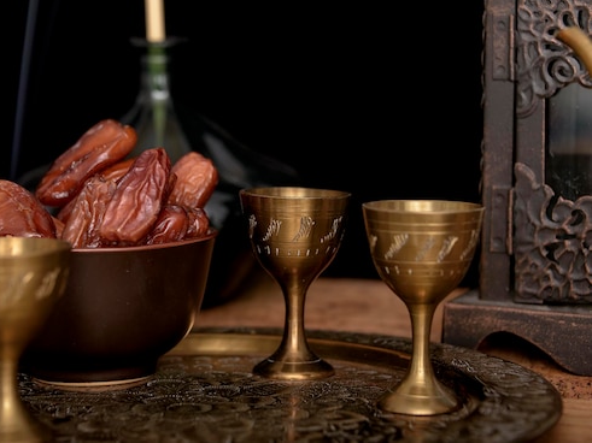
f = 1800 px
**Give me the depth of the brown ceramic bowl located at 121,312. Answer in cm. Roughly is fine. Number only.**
75

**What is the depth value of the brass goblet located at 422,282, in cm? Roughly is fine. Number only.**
72

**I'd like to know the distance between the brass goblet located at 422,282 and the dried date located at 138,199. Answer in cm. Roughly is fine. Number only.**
12

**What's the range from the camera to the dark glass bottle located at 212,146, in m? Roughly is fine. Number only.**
0.98

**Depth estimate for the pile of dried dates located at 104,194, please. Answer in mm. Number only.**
761

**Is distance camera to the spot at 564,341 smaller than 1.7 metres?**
yes

